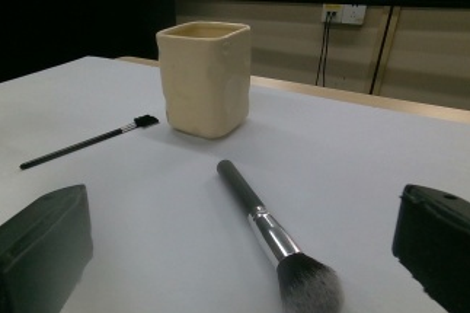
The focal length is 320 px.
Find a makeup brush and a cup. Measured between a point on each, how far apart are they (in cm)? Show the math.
Makeup brush: at (310, 291), depth ≈ 16.5 cm
Cup: at (204, 47), depth ≈ 29.3 cm
Offset across the image ≈ 18.9 cm
Depth offset = 29.3 - 16.5 = 12.8 cm
Straight-line distance = √(offset across the image² + depth offset²) = √(18.9² + 12.8²) = 22.8 cm
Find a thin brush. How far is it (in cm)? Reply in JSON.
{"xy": [146, 120], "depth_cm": 40.0}
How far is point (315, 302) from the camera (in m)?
0.164
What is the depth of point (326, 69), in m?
1.467
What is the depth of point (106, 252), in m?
0.225
